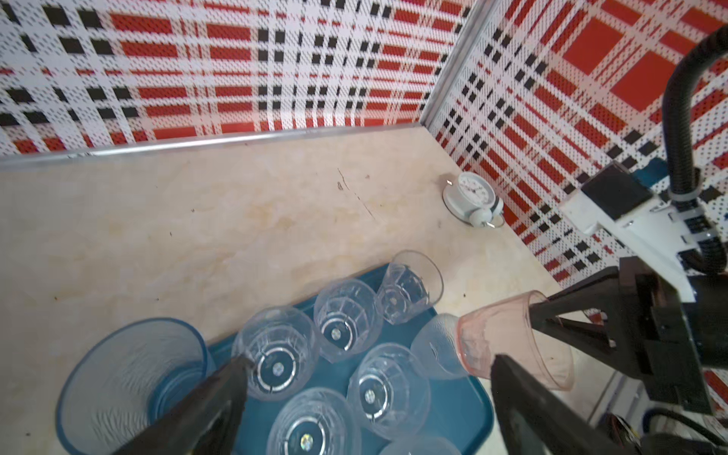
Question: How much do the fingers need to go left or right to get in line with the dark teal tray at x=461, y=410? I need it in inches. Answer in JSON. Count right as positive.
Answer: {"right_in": 5.3}

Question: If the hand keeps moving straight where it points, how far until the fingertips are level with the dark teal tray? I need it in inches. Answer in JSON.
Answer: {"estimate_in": 6.1}

